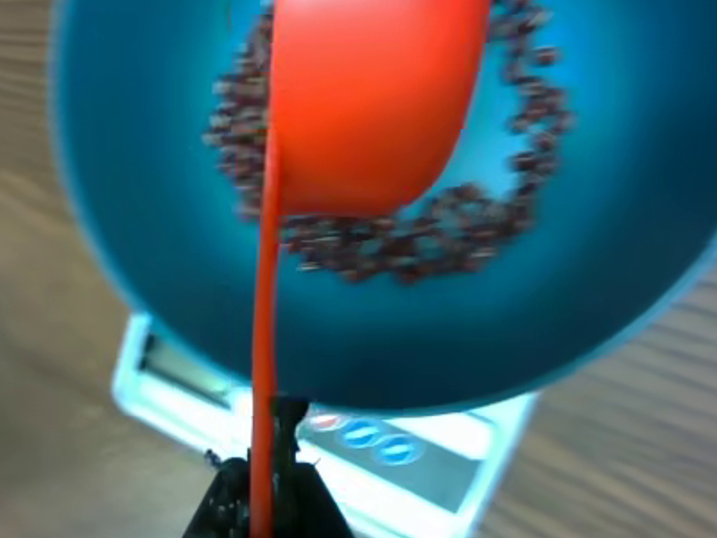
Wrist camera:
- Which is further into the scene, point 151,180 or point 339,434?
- Point 339,434
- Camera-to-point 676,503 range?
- Roughly 21.9 centimetres
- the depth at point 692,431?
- Roughly 21.8 centimetres
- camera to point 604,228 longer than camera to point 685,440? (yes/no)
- No
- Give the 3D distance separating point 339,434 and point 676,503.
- Roughly 12.1 centimetres
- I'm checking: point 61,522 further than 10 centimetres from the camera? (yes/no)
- Yes
